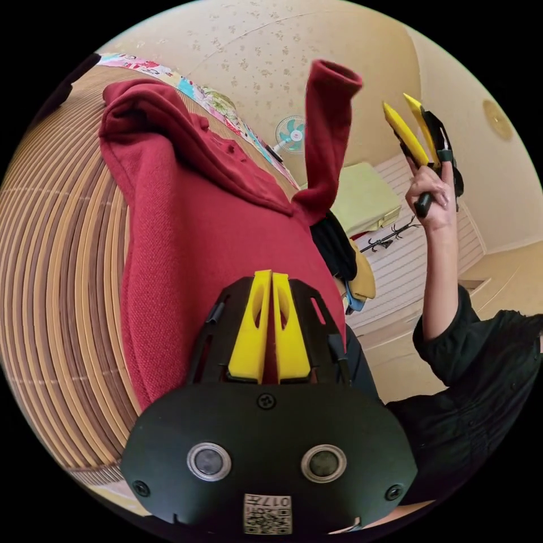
What is the distance between the camera and pixel [396, 270]?
=> 2.33 metres.
camera to pixel [413, 318] distance pls
=> 2.03 metres.
Estimate the distance that separates pixel [380, 199] and pixel [357, 233].
=> 0.74 metres.
